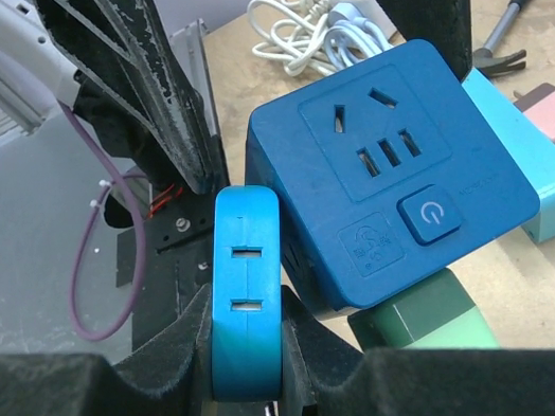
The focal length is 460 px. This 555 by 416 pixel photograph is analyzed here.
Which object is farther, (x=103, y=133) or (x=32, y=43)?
(x=103, y=133)

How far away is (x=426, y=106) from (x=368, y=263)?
4.6 cm

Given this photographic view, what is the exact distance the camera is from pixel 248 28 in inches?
24.16

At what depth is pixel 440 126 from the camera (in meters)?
0.123

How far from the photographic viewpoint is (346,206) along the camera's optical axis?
11.5cm

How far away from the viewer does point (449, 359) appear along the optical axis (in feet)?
0.113

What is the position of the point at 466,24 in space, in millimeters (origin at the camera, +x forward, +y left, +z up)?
(144, -58, 57)

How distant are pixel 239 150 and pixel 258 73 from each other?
12.0cm

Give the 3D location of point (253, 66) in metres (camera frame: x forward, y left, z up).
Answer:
(0.559, 0.030, 0.173)

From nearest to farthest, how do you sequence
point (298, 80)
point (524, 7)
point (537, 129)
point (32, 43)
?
point (537, 129) → point (32, 43) → point (524, 7) → point (298, 80)

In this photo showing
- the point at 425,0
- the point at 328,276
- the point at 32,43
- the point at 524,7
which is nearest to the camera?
the point at 328,276

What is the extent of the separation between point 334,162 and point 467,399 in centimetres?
8.9

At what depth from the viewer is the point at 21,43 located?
1.153 ft

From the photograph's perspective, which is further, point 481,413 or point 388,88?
point 388,88

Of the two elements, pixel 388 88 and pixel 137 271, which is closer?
pixel 388 88

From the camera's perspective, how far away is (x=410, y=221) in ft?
0.372

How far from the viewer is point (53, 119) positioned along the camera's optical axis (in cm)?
69.3

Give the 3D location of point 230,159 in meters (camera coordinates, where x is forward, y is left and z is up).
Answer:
(0.478, 0.050, 0.051)

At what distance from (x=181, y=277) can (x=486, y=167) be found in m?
0.325

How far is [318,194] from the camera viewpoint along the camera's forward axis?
4.55 inches

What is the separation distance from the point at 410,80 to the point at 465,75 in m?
0.037

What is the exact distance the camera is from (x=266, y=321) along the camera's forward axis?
0.101 meters

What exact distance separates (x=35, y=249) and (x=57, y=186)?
9.5 cm
